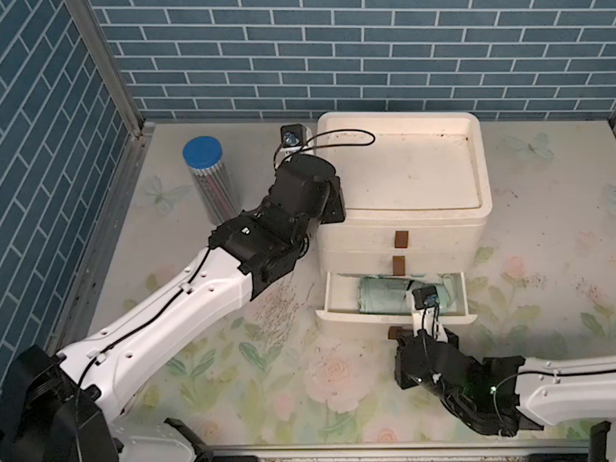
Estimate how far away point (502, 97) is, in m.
1.224
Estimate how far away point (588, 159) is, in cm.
118.5
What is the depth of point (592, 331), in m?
0.911
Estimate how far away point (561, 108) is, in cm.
125.5
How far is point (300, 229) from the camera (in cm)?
61.0
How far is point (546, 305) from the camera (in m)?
0.947
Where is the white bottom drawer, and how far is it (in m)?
(343, 296), 0.942 m
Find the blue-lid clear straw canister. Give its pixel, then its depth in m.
(204, 153), 0.903 m
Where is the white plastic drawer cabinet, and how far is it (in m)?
(416, 184), 0.814 m
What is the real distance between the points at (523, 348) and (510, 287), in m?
0.112
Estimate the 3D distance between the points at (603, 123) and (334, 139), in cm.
74.8
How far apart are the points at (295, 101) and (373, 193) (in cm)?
50.9
